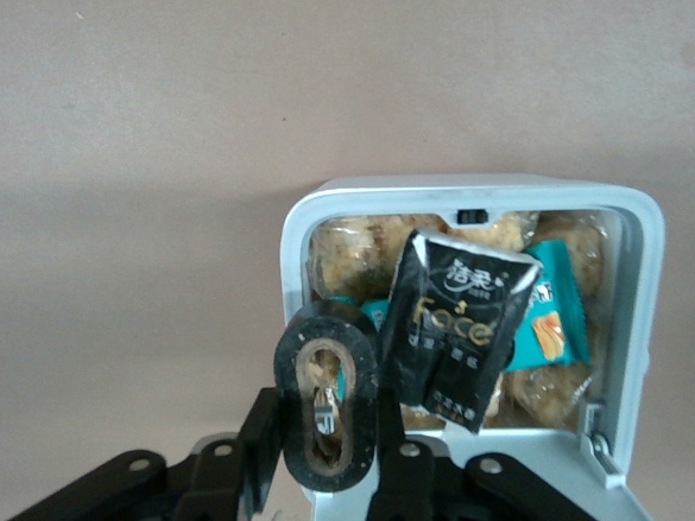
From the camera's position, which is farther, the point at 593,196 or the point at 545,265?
the point at 545,265

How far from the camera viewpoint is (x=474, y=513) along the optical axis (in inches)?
4.09

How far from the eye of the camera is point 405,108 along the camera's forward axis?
10.77 inches

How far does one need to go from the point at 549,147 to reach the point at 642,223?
126 mm

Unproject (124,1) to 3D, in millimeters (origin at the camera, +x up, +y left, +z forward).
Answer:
(149, 128, 264)

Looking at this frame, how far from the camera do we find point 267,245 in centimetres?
29.9

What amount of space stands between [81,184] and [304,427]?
0.767 feet

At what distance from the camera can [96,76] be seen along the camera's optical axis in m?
0.276

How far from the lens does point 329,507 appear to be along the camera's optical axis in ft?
0.681

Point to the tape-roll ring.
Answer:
[323, 400]

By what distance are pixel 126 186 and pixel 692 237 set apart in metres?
0.360

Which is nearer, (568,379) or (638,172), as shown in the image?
(568,379)

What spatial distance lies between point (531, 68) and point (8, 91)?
312 mm

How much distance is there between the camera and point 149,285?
30.9 cm

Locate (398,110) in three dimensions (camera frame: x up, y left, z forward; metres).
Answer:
(0.089, -0.031, 0.274)

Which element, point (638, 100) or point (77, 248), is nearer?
point (638, 100)

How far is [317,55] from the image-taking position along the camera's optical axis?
0.879ft

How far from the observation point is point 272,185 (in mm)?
289
